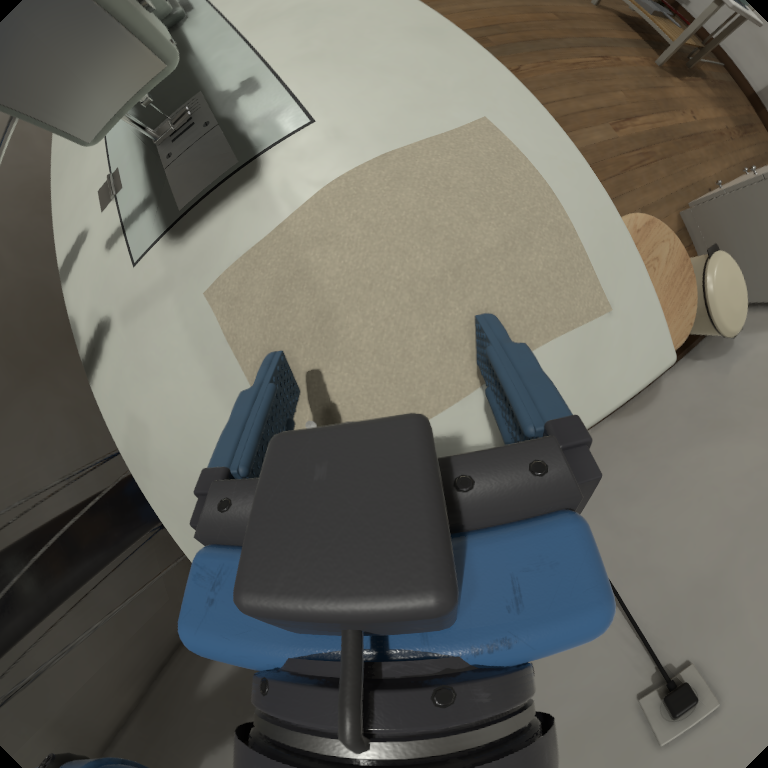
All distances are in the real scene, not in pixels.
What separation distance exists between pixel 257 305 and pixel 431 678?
0.205m

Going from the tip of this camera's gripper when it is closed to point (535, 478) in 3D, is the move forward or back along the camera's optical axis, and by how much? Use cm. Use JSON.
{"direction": "back", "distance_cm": 9.5}

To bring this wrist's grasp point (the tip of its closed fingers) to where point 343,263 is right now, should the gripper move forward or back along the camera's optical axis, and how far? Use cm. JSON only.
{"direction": "forward", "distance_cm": 2.6}

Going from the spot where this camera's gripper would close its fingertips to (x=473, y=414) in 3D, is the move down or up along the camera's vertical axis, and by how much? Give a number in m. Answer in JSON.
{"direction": "down", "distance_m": 0.034}

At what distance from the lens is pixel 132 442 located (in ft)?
0.721

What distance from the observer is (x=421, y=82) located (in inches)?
6.20

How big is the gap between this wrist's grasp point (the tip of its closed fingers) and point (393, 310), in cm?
4.2

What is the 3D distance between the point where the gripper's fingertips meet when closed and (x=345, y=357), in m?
0.042

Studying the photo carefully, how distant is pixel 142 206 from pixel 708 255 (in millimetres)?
1144

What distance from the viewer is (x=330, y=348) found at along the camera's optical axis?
0.193 meters

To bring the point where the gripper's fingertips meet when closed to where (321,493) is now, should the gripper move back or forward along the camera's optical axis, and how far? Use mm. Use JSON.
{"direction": "back", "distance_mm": 112}

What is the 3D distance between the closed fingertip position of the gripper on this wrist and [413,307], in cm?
4.5

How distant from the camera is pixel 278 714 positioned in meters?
0.030

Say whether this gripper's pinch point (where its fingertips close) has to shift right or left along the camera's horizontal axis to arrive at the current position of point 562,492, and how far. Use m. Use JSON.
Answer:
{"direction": "right", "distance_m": 0.040}

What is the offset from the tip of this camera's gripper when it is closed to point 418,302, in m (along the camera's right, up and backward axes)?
(0.022, 0.034, -0.026)

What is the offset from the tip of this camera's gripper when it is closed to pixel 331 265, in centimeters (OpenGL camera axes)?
(-3.1, 5.8, -2.7)

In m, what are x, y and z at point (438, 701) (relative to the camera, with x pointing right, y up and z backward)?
(0.008, -0.047, -0.029)

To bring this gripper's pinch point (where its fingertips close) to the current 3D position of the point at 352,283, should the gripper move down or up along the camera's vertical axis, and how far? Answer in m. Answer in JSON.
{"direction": "up", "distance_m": 0.046}

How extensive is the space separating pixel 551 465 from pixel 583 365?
153mm

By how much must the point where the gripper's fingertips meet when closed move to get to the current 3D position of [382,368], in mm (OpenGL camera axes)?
(0, -5, -34)
